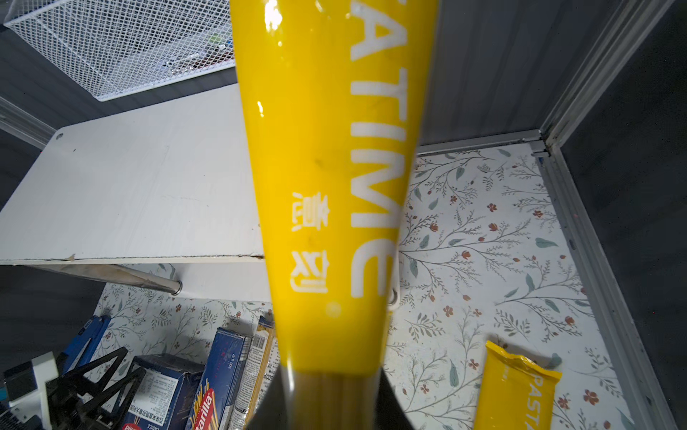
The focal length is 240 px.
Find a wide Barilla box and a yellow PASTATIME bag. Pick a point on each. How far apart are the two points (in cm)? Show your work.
Wide Barilla box: pixel (218, 388), depth ≈ 44.8 cm
Yellow PASTATIME bag: pixel (519, 386), depth ≈ 34.5 cm
Difference in the image plane ≈ 48.7 cm
Depth difference = 44.8 - 34.5 = 10.3 cm
Total distance = √(difference in the image plane² + depth difference²) = √(48.7² + 10.3²) = 49.8 cm
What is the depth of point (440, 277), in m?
0.454
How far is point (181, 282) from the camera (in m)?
0.539
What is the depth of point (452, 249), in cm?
46.9
